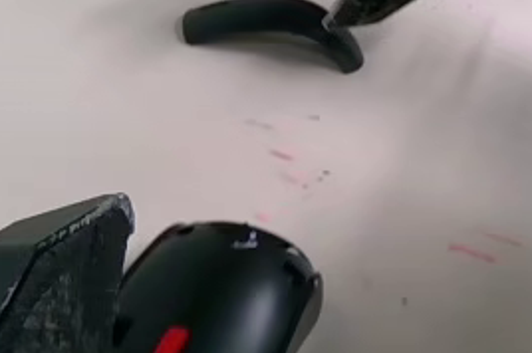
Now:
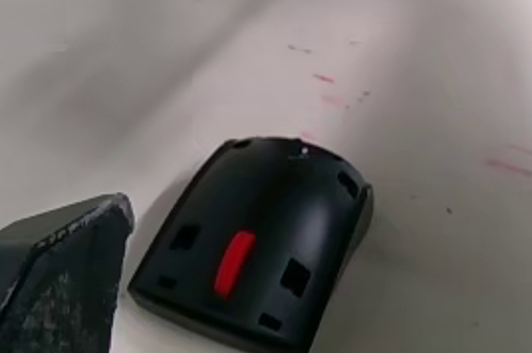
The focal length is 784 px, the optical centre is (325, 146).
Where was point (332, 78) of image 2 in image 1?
[291, 155]
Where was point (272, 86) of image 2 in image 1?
[229, 163]
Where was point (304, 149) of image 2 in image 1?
[252, 235]
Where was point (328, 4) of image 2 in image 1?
[293, 78]
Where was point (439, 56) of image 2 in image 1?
[404, 133]
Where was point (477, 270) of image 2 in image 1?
out of view
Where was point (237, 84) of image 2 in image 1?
[191, 161]
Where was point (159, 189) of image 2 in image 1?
hidden
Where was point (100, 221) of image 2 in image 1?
on the gripper
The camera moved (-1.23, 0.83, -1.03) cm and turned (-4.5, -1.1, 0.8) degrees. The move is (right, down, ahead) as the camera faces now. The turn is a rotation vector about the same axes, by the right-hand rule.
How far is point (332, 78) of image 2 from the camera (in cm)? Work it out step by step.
Same point in image 1: (291, 155)
Lens distortion: small
Corrected for the turn = (291, 155) rotated by (4.5, 1.1, -0.8) degrees = (306, 94)
Parallax in x = 306 − 332 = -26 px
Pixels from centre = 306 − 325 = -19 px
Depth = (focal length × move right − pixels from centre × move ahead) / parallax = (784 × (-1.23) − (-19) × (-1.03)) / (-26) = (-964.32 − 19.57) / (-26) = -983.89 / (-26) = 37.8 cm
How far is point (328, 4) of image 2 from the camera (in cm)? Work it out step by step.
Same point in image 1: (293, 78)
Lens distortion: small
Corrected for the turn = (293, 78) rotated by (4.5, 1.1, -0.8) degrees = (306, 16)
Parallax in x = 306 − 328 = -22 px
Pixels from centre = 306 − 325 = -19 px
Depth = (focal length × move right − pixels from centre × move ahead) / parallax = (784 × (-1.23) − (-19) × (-1.03)) / (-22) = (-964.32 − 19.57) / (-22) = -983.89 / (-22) = 44.7 cm
